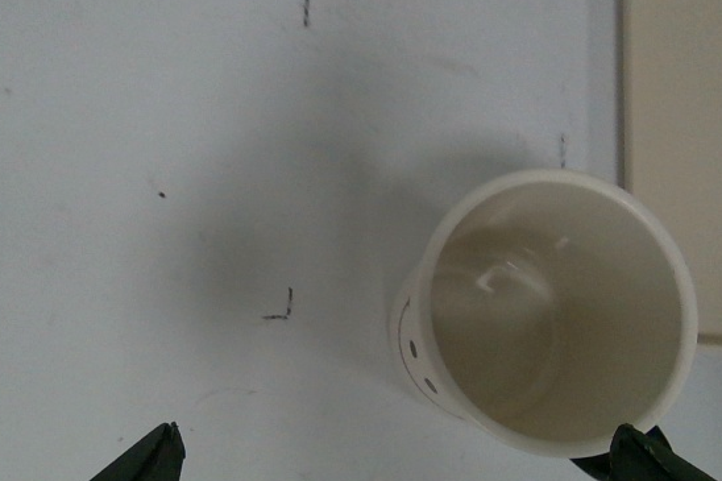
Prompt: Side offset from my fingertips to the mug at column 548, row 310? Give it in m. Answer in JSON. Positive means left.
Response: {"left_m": -0.095}

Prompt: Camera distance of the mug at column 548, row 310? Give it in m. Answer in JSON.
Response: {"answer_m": 0.258}

